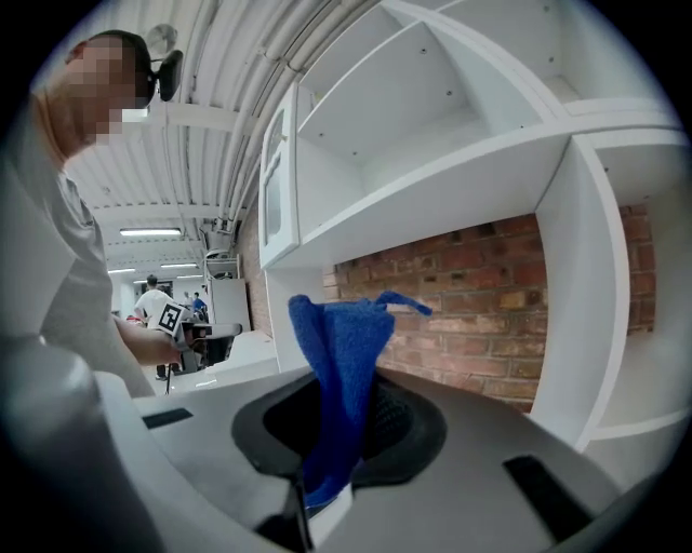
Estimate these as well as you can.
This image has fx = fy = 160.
farther from lens, the spot at (319, 258) or the spot at (234, 355): the spot at (234, 355)
the spot at (344, 238) z-depth: 31 cm
spatial distance the spot at (218, 261) to the spot at (344, 238): 293 cm
distance camera to the spot at (443, 190): 16 cm
the spot at (218, 261) depth: 232 cm
range to the spot at (490, 351): 31 cm
distance camera to the spot at (428, 239): 42 cm
